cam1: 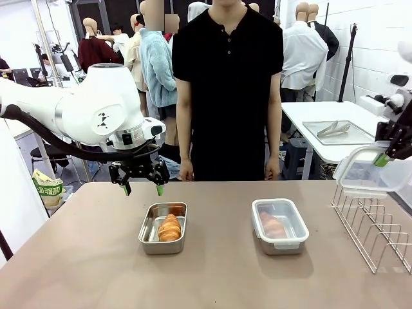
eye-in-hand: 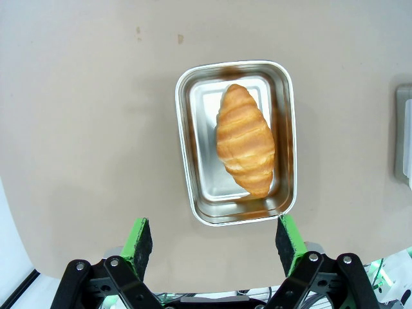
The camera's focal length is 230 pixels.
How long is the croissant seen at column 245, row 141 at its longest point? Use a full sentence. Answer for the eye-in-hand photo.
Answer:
The longest measurement of the croissant seen at column 245, row 141 is around 12.6cm.
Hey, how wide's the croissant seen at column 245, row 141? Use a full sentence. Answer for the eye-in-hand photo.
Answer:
The width across the croissant seen at column 245, row 141 works out to 6.8cm.
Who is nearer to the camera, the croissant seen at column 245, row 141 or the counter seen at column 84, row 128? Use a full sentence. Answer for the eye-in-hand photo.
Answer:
From the camera's viewpoint, the closer of the croissant seen at column 245, row 141 and the counter seen at column 84, row 128 is the croissant.
